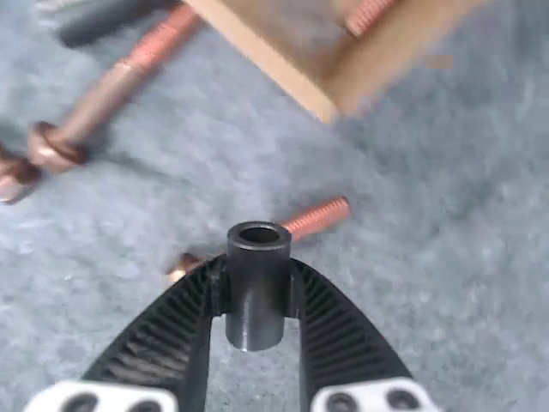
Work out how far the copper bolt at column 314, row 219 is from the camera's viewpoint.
It's 144 millimeters away.
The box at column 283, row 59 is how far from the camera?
89 millimeters, roughly.
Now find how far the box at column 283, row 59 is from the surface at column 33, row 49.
Straight line: 99 millimeters.
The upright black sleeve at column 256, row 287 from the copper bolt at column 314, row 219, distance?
I get 43 millimeters.
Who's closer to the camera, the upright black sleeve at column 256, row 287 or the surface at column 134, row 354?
The surface at column 134, row 354 sits closer.
